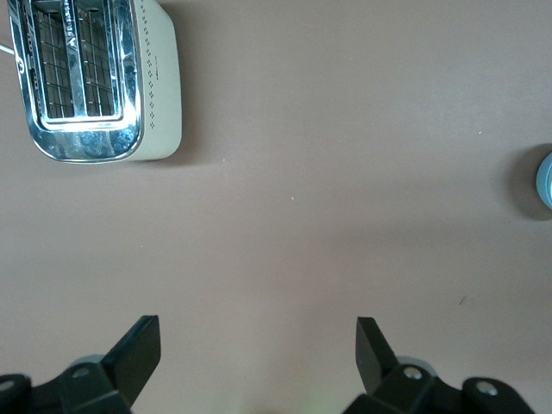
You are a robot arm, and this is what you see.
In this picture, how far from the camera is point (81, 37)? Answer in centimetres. approx. 41.8 centimetres
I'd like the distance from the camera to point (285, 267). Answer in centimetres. approx. 62.2 centimetres
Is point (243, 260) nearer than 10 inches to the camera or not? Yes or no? no
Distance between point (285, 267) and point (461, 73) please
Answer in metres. approx. 0.447 metres
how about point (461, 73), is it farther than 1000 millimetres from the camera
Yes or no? no
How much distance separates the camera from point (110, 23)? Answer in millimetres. approx. 406 millimetres
